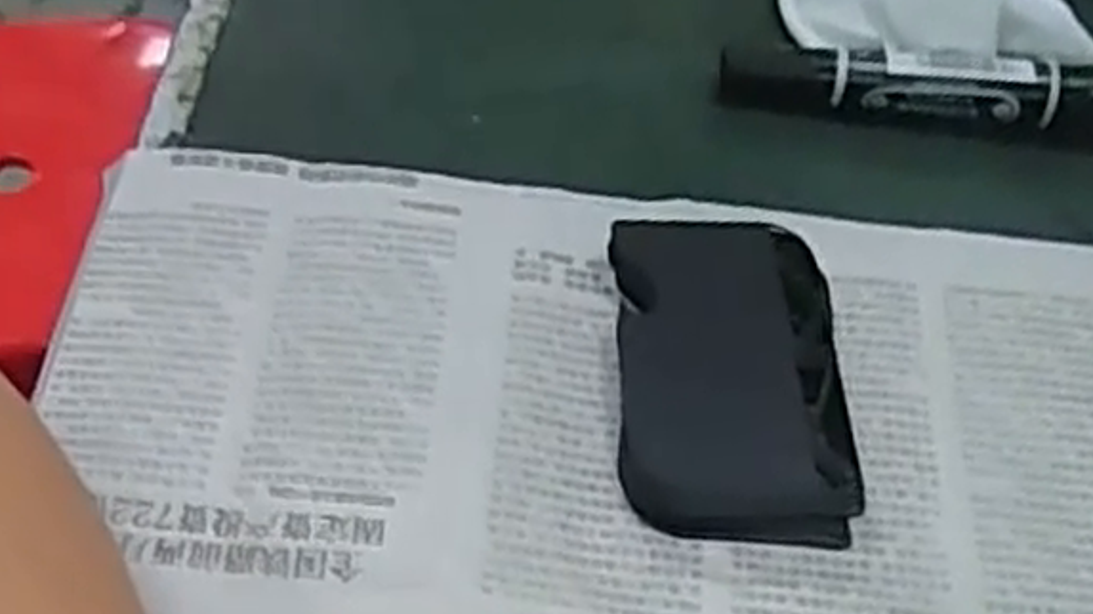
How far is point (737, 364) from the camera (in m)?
0.353
